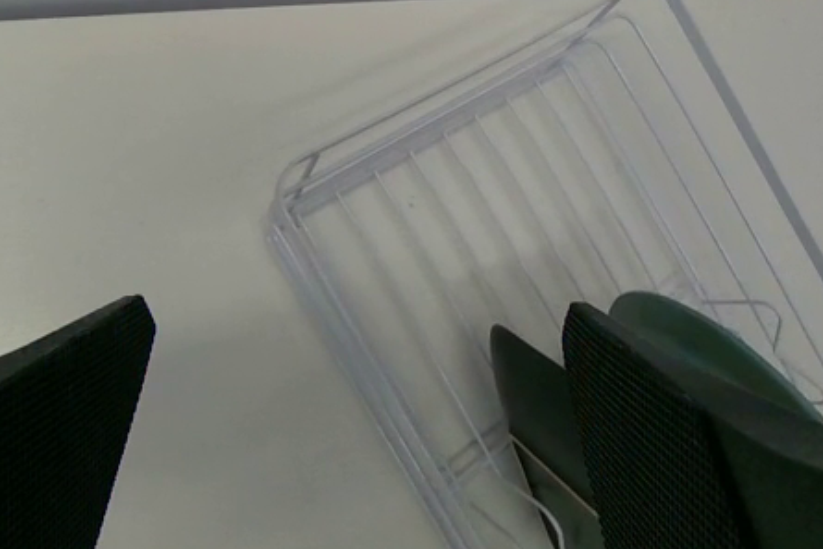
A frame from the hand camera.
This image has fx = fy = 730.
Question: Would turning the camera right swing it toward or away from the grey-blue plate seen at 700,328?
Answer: toward

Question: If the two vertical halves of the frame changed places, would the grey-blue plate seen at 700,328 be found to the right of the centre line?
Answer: no

